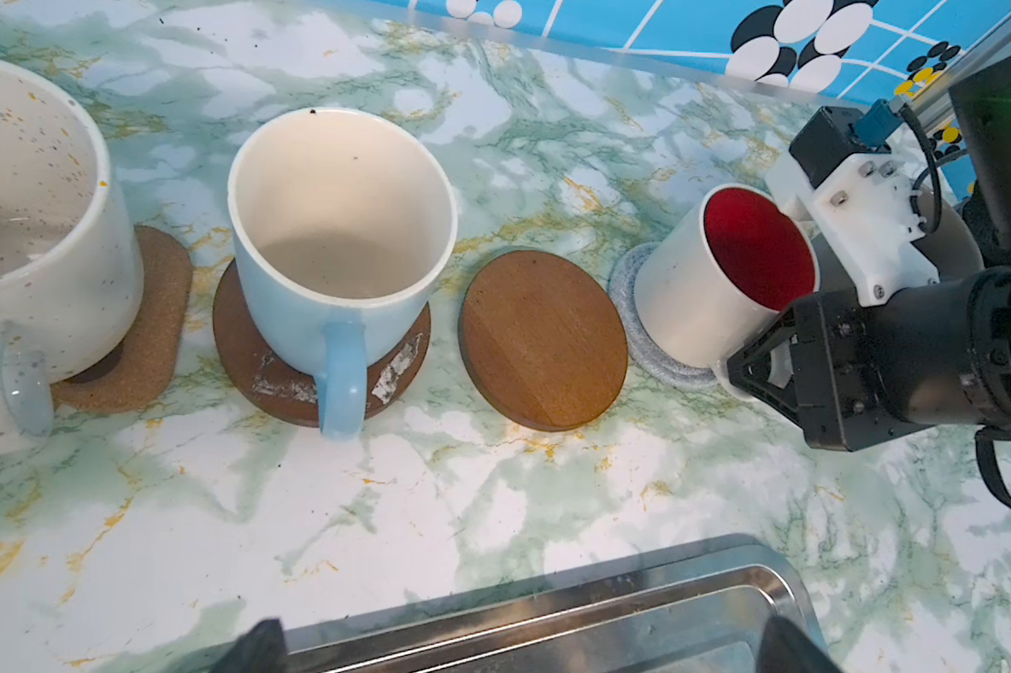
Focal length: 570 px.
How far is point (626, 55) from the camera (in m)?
0.529
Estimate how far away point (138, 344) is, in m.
0.269
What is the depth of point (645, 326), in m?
0.376
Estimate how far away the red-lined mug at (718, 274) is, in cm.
30.9
